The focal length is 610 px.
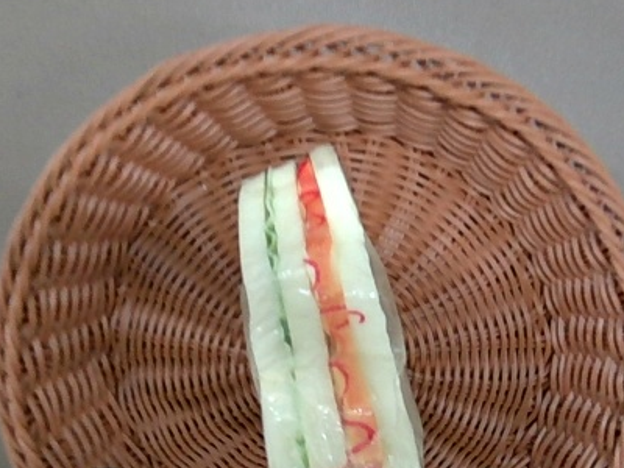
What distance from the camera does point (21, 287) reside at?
0.263 meters

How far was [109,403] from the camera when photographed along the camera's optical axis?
0.307 metres

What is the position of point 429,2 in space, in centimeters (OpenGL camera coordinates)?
(5.6, 10.9, -29.4)

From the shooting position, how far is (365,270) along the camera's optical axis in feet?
0.729

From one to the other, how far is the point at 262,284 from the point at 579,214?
133 millimetres

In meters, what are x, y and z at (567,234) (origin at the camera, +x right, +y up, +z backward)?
(0.111, 0.000, -0.258)

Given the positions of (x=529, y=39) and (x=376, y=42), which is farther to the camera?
(x=529, y=39)

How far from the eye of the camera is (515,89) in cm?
23.9

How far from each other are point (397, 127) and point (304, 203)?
0.067 m

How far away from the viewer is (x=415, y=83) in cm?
24.3

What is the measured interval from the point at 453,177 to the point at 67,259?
0.592 feet

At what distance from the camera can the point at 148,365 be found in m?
0.307

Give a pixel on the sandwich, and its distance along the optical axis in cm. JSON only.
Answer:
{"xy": [320, 333], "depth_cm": 21.3}

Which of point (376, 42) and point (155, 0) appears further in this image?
point (155, 0)

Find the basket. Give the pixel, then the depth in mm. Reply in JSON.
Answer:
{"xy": [518, 280], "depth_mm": 287}

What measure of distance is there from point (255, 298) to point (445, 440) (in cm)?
14.0

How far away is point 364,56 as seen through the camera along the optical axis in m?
0.244

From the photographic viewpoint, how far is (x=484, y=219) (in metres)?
0.288

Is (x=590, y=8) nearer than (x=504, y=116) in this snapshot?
No
